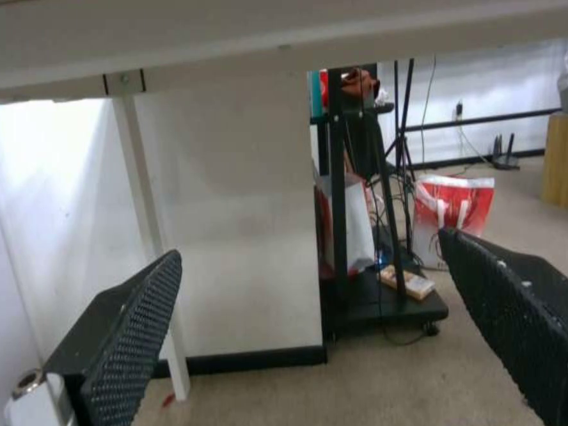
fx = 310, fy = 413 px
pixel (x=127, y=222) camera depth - 88.3 centimetres
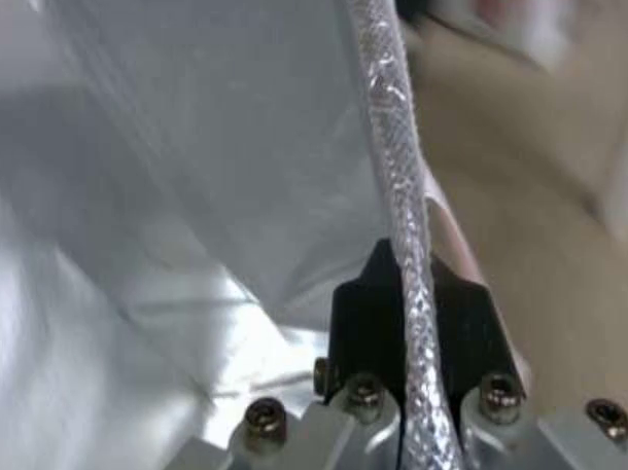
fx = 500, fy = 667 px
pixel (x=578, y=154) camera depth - 91.2 centimetres
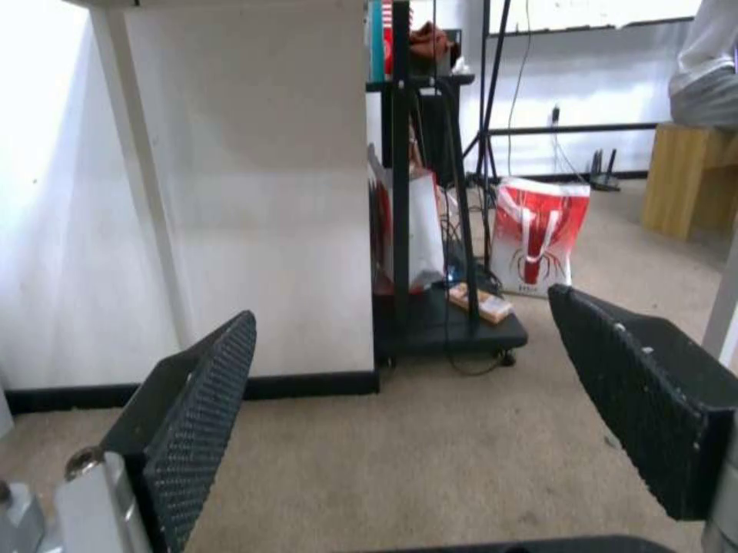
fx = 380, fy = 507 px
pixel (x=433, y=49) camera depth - 86.3 centimetres
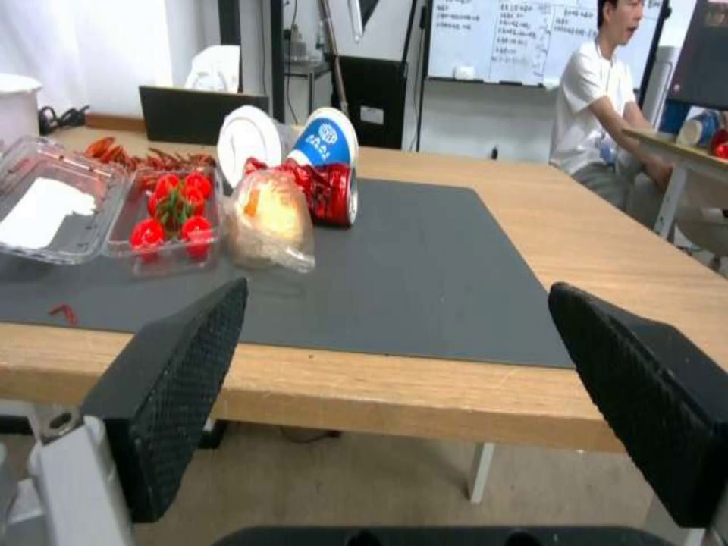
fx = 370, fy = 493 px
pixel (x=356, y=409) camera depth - 22.2 centimetres
